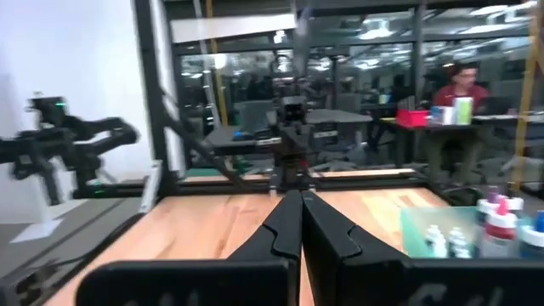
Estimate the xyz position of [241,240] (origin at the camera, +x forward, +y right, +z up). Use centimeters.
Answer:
(53.4, -6.8, -16.8)

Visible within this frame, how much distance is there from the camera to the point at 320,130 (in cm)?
60.9

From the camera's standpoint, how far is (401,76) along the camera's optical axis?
354.8 cm

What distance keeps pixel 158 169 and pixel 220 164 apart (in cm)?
17.5

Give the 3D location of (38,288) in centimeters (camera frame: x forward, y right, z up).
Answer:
(39.0, -34.0, -19.1)

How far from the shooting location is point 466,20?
3380 mm

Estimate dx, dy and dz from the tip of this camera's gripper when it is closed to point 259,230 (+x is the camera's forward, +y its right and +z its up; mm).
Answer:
(-38, -15, -1)

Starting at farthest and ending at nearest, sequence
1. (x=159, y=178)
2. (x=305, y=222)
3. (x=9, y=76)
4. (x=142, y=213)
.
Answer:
(x=9, y=76) > (x=159, y=178) > (x=142, y=213) > (x=305, y=222)

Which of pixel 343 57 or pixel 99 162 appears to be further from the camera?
pixel 343 57

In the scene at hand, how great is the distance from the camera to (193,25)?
123.39 inches

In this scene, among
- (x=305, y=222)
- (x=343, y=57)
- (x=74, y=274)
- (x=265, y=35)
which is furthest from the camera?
(x=343, y=57)

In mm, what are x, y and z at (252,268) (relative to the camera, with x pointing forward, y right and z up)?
(34, -3, -14)

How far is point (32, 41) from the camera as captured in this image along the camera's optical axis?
1.532 metres

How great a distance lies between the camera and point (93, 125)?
878 millimetres

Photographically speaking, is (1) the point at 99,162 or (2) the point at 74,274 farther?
(1) the point at 99,162

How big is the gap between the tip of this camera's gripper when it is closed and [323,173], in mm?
781

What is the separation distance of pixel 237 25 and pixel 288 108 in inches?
115.34

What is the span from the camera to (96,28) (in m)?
1.873

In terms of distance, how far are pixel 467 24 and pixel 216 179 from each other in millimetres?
3968

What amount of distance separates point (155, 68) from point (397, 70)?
3.494 meters

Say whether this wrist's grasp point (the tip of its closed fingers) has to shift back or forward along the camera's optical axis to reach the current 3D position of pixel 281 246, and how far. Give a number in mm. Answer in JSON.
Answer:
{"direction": "back", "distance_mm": 47}

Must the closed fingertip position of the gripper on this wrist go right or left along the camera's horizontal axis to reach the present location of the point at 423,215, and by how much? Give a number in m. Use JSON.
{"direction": "right", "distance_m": 0.244}

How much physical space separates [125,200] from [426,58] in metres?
3.805

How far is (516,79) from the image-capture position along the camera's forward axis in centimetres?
333.1

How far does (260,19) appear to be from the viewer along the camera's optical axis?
3131 mm

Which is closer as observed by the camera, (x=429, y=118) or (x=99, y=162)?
(x=99, y=162)

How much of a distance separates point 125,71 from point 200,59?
54.34 inches
